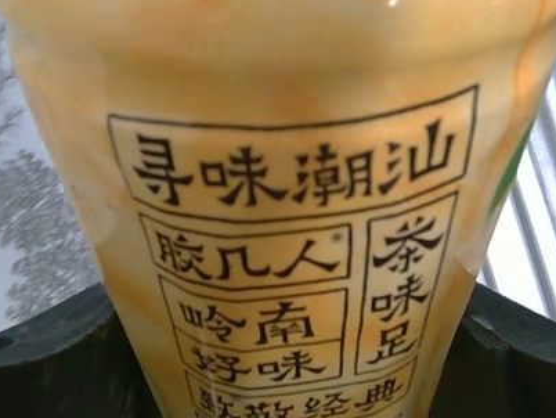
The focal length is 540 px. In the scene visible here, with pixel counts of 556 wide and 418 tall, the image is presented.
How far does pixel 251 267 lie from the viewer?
0.190 feet

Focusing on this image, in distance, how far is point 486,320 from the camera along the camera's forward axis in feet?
0.283

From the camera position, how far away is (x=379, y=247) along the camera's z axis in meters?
0.058

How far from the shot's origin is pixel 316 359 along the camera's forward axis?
69mm

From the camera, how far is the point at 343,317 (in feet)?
0.212

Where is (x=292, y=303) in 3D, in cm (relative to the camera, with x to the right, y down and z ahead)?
(0.2, 1.1, 6.2)

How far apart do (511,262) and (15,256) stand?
0.264 metres

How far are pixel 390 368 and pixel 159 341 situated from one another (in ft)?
0.103

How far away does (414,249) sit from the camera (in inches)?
2.38

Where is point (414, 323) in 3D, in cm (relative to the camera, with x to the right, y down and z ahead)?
(1.8, 1.5, 7.0)

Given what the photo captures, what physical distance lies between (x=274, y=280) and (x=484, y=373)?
3.8 centimetres

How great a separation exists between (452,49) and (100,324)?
0.065 m

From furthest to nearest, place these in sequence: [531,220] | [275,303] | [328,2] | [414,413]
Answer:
[531,220], [414,413], [275,303], [328,2]

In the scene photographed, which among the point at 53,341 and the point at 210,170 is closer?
the point at 210,170

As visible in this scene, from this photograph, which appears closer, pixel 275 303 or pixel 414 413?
pixel 275 303

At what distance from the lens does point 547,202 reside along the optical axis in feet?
0.976

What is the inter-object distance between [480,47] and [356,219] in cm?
2.0

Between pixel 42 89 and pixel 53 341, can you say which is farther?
pixel 53 341

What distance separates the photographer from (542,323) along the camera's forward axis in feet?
0.277

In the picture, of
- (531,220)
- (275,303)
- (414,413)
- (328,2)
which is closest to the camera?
(328,2)

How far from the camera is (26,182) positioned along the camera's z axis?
0.945 feet

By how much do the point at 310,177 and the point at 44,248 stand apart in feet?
0.876

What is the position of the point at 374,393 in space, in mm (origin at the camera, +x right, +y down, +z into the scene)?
(14, 26, 77)
